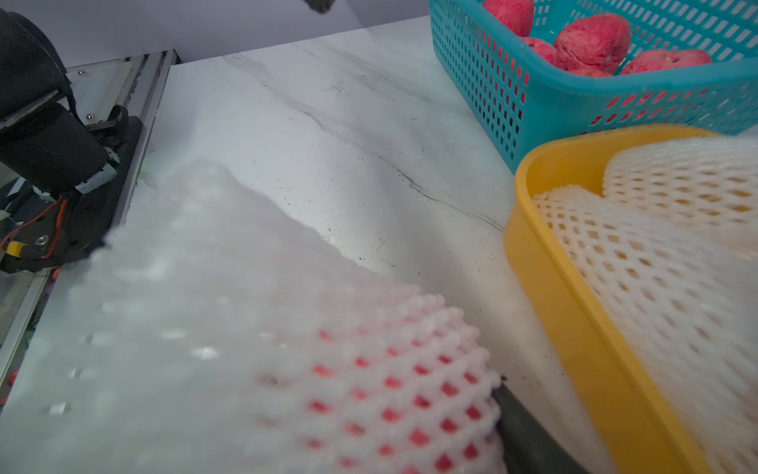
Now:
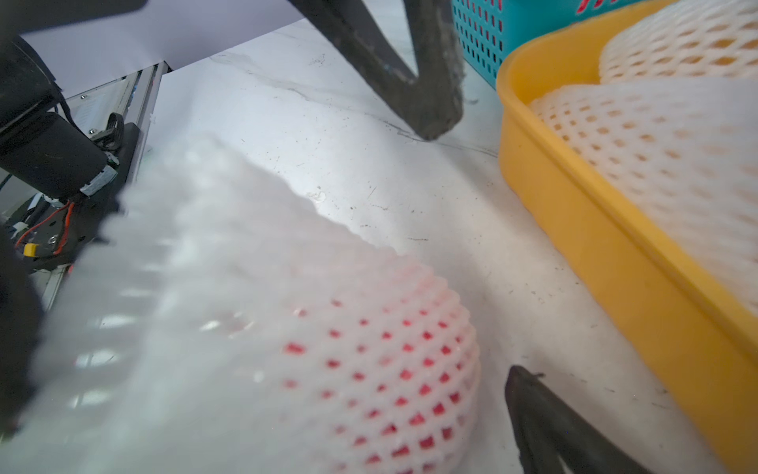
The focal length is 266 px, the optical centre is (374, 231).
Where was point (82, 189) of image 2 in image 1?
[77, 186]
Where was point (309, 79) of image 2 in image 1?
[326, 107]
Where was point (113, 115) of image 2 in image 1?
[117, 107]
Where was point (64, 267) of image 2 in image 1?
[49, 270]
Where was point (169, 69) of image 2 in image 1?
[179, 59]
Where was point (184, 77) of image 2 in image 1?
[195, 74]
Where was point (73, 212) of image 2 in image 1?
[65, 211]
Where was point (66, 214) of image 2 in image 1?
[58, 213]
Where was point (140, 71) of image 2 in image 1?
[146, 55]
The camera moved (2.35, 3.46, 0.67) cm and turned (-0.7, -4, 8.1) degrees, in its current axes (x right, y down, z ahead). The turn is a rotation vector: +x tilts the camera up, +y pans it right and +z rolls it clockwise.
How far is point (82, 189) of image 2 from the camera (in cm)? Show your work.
In image 1: (77, 186)
Lens distortion: small
Without the rotation = (77, 186) rotated by (0.7, 4, -8.1) degrees = (112, 224)
Shift in y = 224 - 189 = 35 px
Pixels from centre = 224 - 231 = -7 px
Depth = (focal length · move down - pixels from centre · move ahead) / shift = (266 · 3.46 - (-7) · 0.67) / 35 = (920.36 - (-4.69)) / 35 = 925.05 / 35 = 26.4 cm
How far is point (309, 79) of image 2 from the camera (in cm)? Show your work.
In image 1: (326, 107)
Lens distortion: small, but non-square pixels can throw off triangulation
Estimated depth ≈ 33.2 cm
